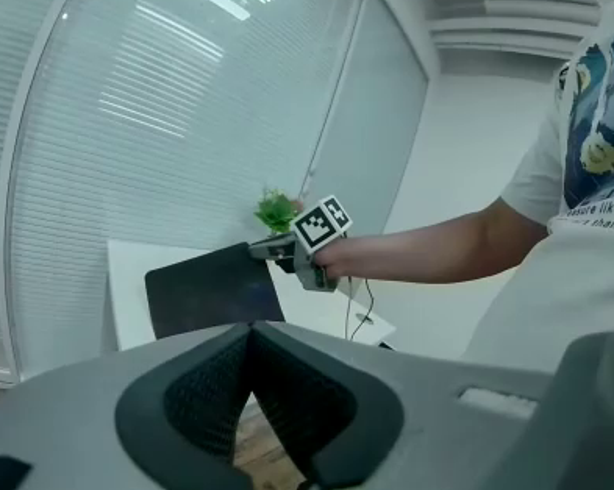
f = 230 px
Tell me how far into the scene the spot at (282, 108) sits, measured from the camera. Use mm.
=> That's 862 mm.
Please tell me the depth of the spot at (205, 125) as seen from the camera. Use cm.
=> Somewhere near 67.5 cm.
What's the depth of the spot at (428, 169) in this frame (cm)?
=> Estimated at 188.7 cm.
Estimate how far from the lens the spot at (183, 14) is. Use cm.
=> It's roughly 44.8 cm from the lens.
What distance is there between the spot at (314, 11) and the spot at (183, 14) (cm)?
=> I'd say 63.9 cm.
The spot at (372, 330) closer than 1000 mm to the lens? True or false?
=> true
